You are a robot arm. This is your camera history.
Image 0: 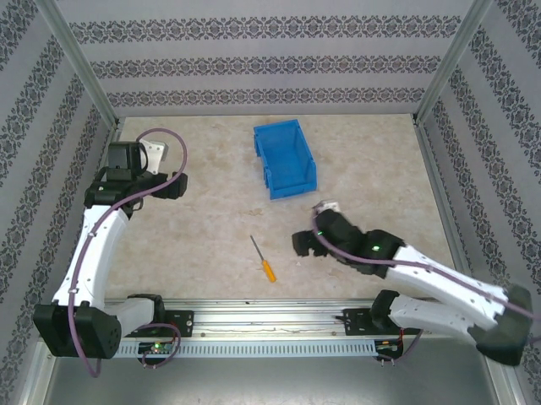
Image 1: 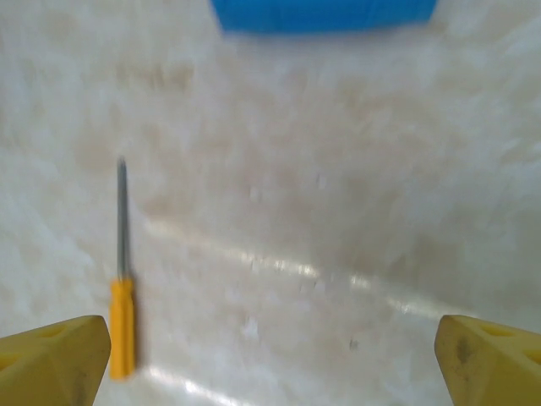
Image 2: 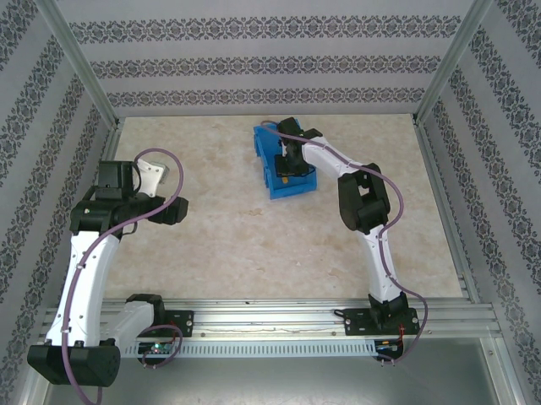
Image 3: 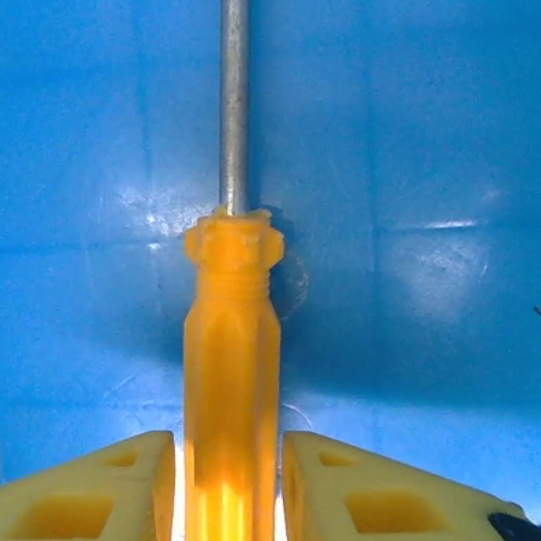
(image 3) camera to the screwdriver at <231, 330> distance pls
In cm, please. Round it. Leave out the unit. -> 9
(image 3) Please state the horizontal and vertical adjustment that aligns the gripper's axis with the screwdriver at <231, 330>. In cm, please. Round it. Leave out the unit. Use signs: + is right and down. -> (0, -2)
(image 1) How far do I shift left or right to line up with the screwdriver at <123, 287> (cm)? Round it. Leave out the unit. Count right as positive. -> -11
